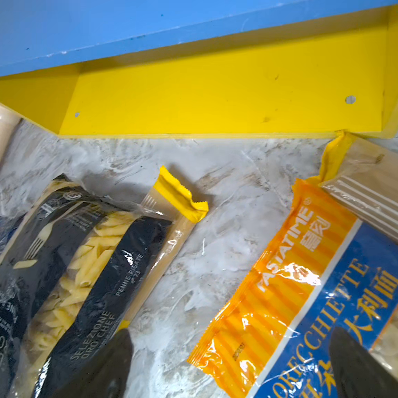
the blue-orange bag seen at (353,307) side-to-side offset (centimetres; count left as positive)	-9.1
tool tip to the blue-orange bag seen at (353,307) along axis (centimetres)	5.8
